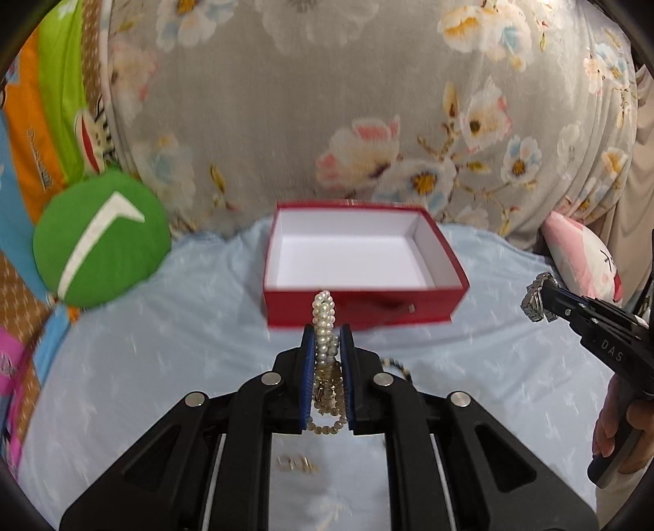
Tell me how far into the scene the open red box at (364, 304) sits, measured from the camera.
About 14.3 inches.
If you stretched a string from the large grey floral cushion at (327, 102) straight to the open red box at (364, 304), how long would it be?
About 14.5 inches.
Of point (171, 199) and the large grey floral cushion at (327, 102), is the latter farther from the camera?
No.
